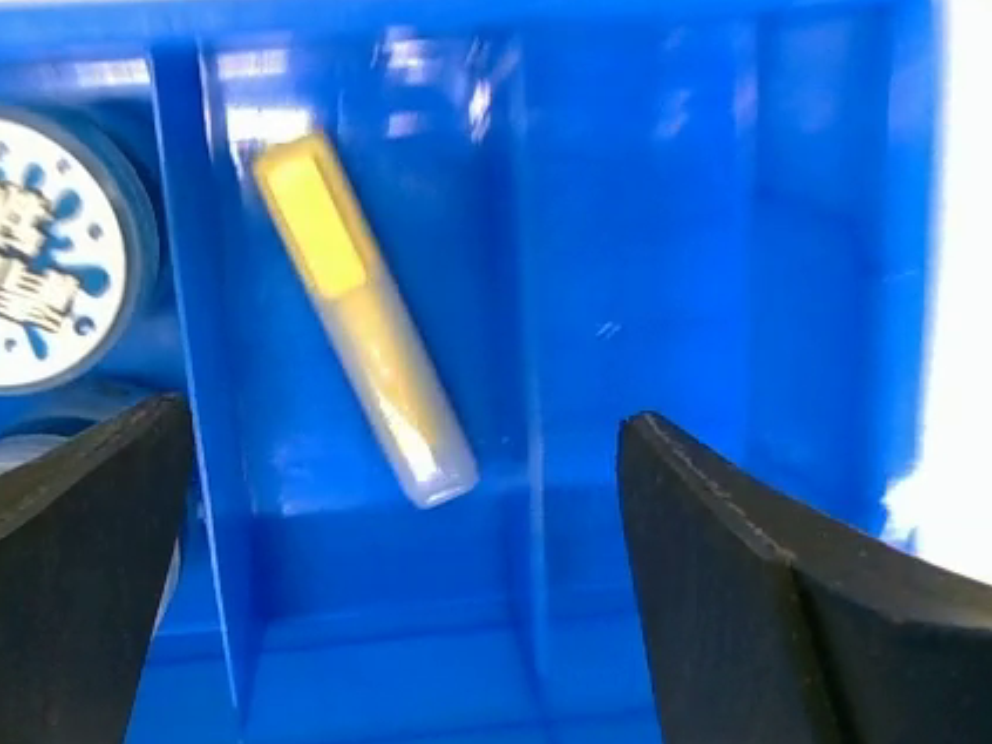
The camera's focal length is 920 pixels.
Q: Next: overall length of the pale yellow marker at (308, 193). Use millimeters.
A: Around 114 millimeters, longest side.
Q: In the real world, how wide is the pale yellow marker at (308, 193)? Use millimeters.
A: About 22 millimeters, judging by the image.
